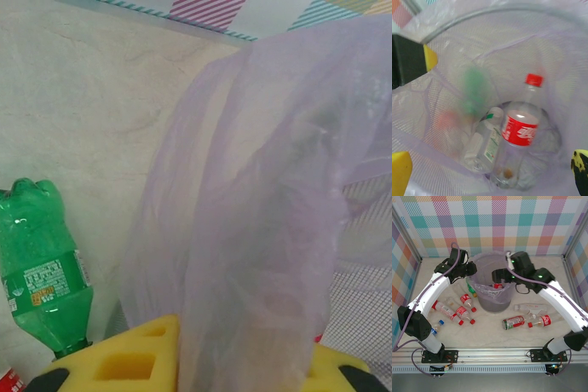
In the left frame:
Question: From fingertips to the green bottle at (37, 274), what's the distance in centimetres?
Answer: 19.5 centimetres

